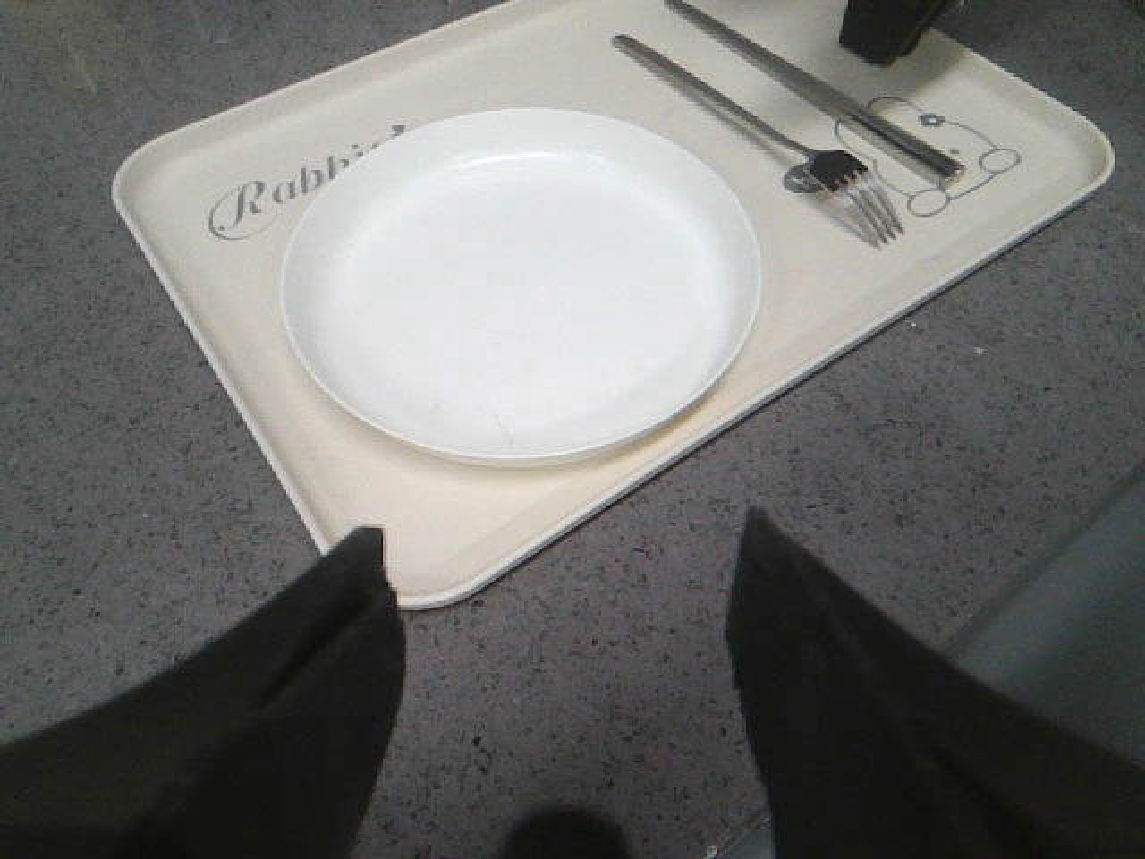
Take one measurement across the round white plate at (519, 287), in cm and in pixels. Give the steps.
Physical size ~ 18.1 cm
Edge pixels: (283, 286), (759, 286)
Size in the image = 759 - 283 = 476 px
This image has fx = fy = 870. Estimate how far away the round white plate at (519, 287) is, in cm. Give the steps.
Depth = focal length * physical size / size in the image = 870 * 18.1 / 476 = 33.1 cm
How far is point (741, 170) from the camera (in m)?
0.395
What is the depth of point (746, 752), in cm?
25.0
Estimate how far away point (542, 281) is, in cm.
35.5
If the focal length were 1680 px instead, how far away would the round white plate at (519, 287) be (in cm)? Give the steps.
Depth = focal length * physical size / size in the image = 1680 * 18.1 / 476 = 63.9 cm
